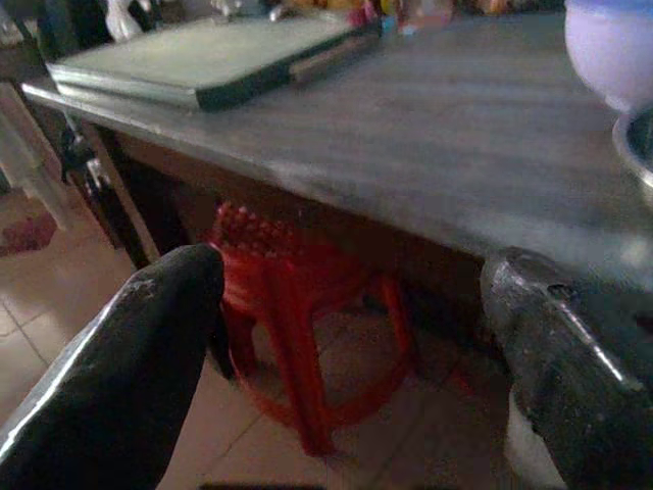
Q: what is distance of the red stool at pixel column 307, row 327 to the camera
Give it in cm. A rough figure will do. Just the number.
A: 62
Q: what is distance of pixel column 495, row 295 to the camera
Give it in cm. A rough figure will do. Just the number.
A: 9
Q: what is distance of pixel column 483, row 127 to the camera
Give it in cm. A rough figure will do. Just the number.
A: 28
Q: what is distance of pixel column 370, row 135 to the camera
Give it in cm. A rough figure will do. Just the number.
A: 30
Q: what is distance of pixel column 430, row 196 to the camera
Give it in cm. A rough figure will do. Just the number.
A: 23
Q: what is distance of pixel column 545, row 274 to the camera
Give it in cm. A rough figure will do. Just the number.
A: 8
